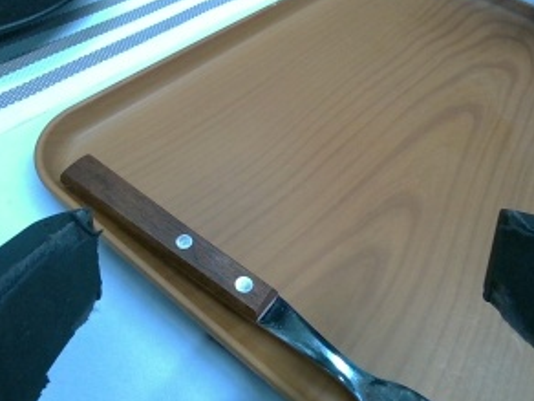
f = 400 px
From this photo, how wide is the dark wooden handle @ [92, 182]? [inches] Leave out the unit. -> 0.5
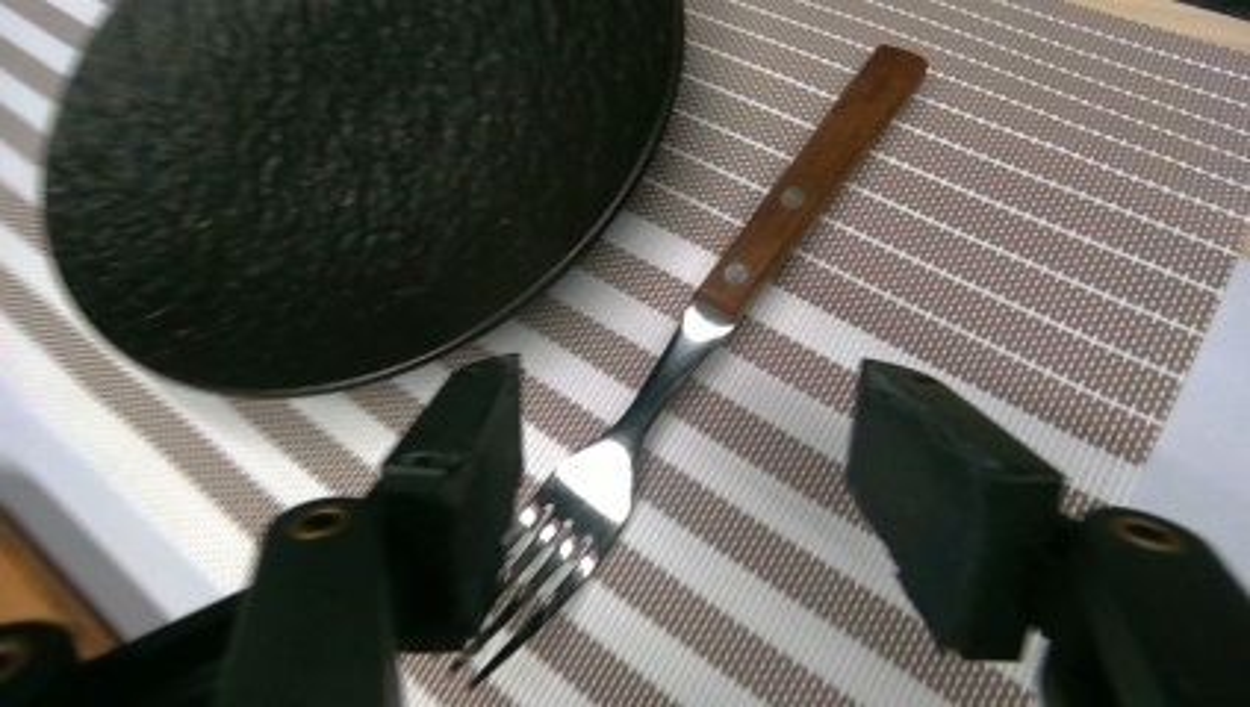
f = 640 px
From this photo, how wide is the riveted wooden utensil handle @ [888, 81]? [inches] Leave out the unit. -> 0.6
